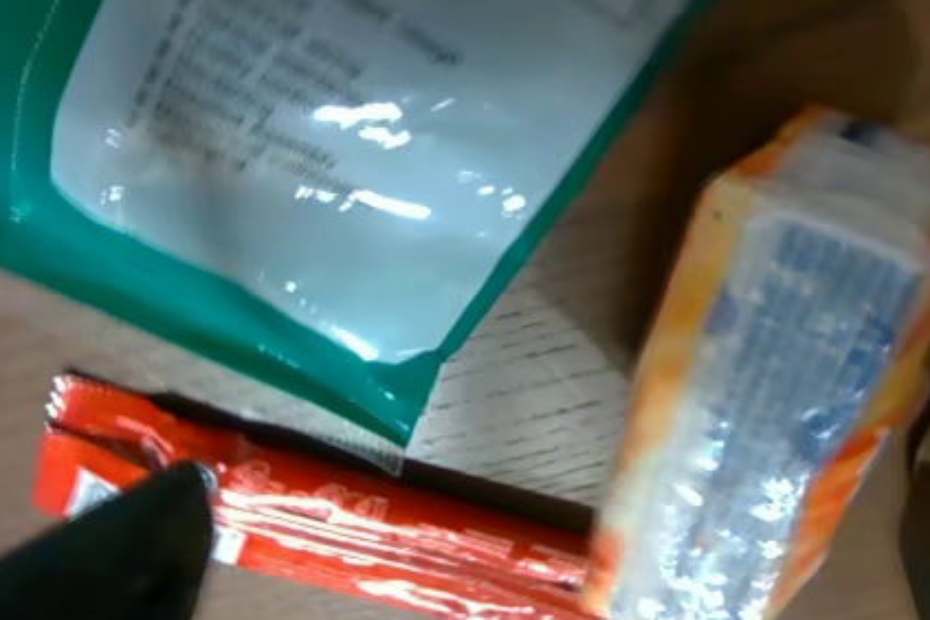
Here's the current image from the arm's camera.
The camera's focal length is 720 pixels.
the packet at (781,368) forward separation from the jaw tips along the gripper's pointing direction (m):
0.01
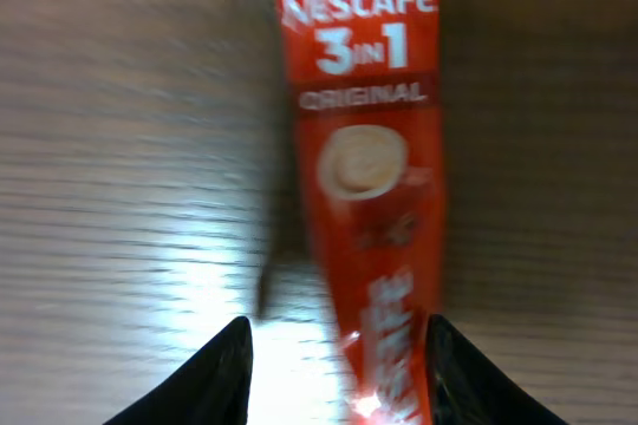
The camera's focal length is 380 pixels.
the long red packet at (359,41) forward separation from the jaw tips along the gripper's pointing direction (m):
0.01
